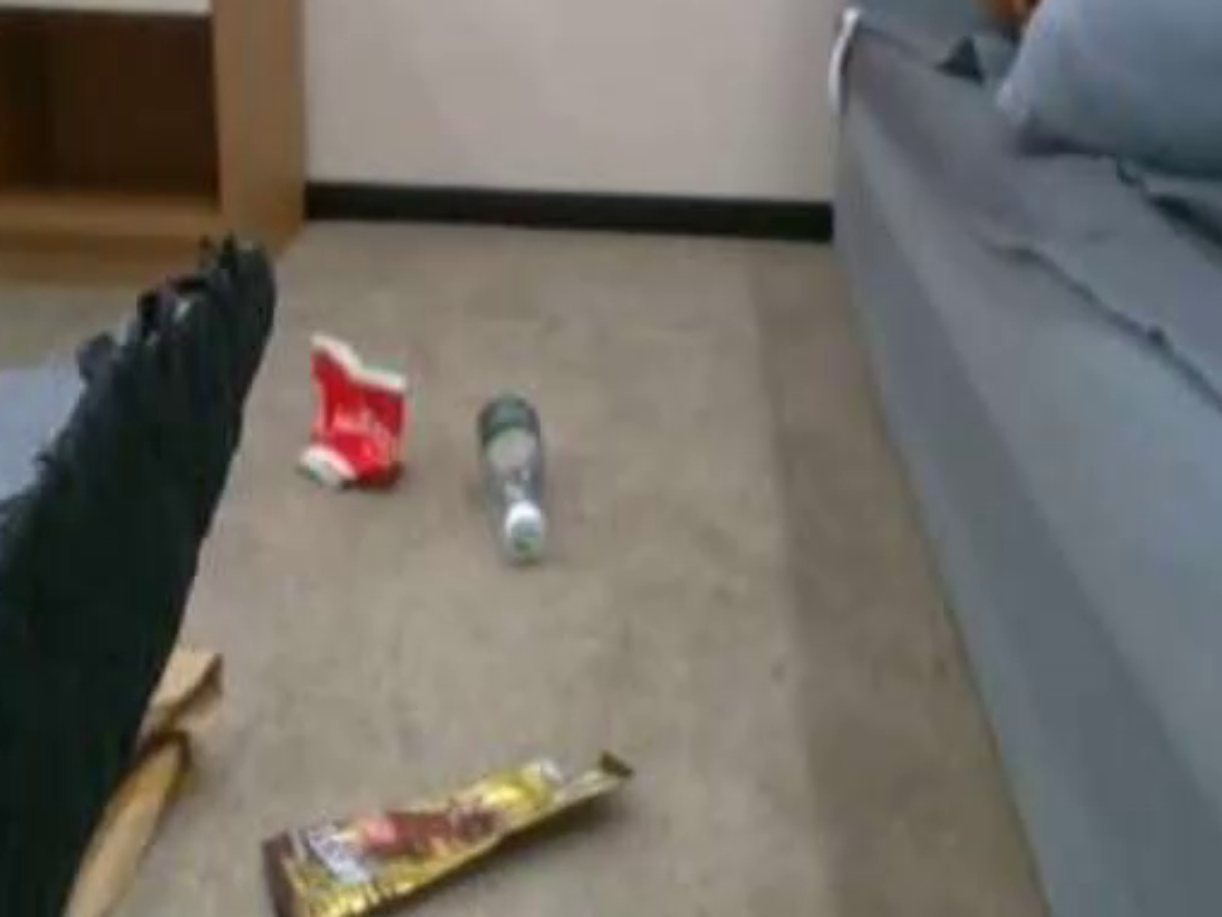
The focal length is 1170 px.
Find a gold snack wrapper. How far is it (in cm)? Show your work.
Position in the image: (339, 872)
Opposite edges: (272, 893), (629, 773)
Size in the image = √((629 − 272)² + (893 − 773)²) = 377 px
Real size ≈ 21.3 cm
Distance = focal length × real size / size in the image = 1170 × 21.3 / 377 = 66.1 cm
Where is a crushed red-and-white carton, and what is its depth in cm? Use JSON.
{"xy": [363, 399], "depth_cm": 108.6}
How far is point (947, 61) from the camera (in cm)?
102.1
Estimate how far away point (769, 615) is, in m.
0.941
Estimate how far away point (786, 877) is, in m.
0.701
